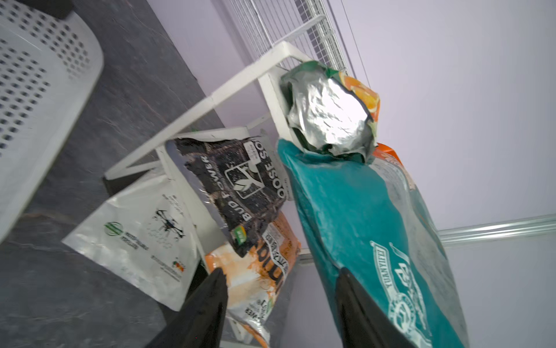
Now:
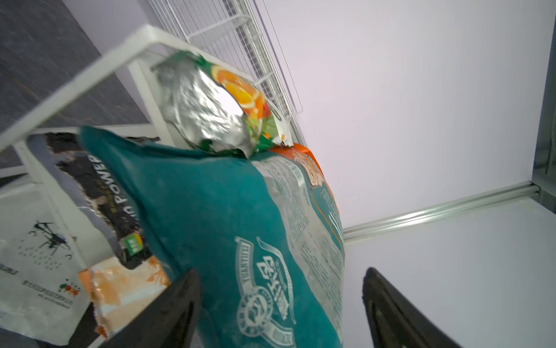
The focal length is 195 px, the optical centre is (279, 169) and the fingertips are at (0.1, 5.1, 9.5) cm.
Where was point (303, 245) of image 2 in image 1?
[419, 254]
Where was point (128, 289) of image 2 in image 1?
[235, 274]
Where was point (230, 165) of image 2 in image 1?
[357, 170]
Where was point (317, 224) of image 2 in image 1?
[423, 231]
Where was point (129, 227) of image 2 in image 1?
[236, 220]
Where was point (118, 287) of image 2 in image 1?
[229, 271]
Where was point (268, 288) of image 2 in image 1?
[408, 296]
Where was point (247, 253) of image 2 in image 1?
[384, 258]
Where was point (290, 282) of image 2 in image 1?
[419, 291]
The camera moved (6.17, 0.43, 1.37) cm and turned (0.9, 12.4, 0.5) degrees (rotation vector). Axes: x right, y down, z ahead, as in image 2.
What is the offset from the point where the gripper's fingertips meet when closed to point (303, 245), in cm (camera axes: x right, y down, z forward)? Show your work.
Match in image 1: (419, 254)
Lens distortion: small
Without the rotation = (419, 254) rotated by (-0.9, -12.4, -0.5) degrees = (364, 247)
Shift in x = 364 - 303 = 61 px
Pixels from centre = 364 - 279 = 85 px
Depth = (focal length · move right - pixels from centre · move ahead) / shift = (195 · 6.17 - 85 · 1.37) / 61 = (1203.15 - 116.45) / 61 = 1086.7 / 61 = 17.8 cm
Right of the camera ≈ 2.2 cm
Down from the camera ≈ 6.5 cm
From the fingertips = (right, down, depth) - fingertips = (2.2, 6.5, 17.8) - (0.1, 5.1, 9.5) = (2.1, 1.4, 8.3) cm
If I closed now, would that point be between the fingertips? no
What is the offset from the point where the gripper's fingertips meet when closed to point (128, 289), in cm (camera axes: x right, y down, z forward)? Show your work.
Match in image 1: (235, 274)
Lens distortion: small
Without the rotation = (235, 274) rotated by (-0.9, -12.4, -0.5) degrees = (188, 287)
Shift in x = 188 - 128 = 60 px
Pixels from centre = 188 - 279 = -91 px
Depth = (focal length · move right - pixels from centre · move ahead) / shift = (195 · 6.17 - (-91) · 1.37) / 60 = (1203.15 - (-124.67)) / 60 = 1327.82 / 60 = 22.1 cm
Right of the camera ≈ -17.2 cm
Down from the camera ≈ 12.8 cm
From the fingertips = (right, down, depth) - fingertips = (-17.2, 12.8, 22.1) - (0.1, 5.1, 9.5) = (-17.3, 7.7, 12.6) cm
If I closed now, would that point be between the fingertips? no
